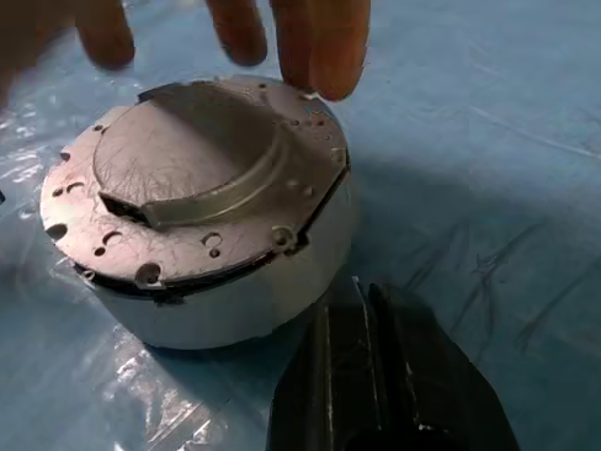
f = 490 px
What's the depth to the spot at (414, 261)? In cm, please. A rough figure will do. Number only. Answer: 15
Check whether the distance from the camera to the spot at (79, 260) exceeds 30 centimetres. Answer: No.
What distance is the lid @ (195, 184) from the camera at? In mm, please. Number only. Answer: 125
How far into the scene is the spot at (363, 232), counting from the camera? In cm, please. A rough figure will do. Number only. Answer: 17
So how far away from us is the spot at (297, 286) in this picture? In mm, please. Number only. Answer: 128
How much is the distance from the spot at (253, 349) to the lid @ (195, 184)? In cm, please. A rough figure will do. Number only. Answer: 6
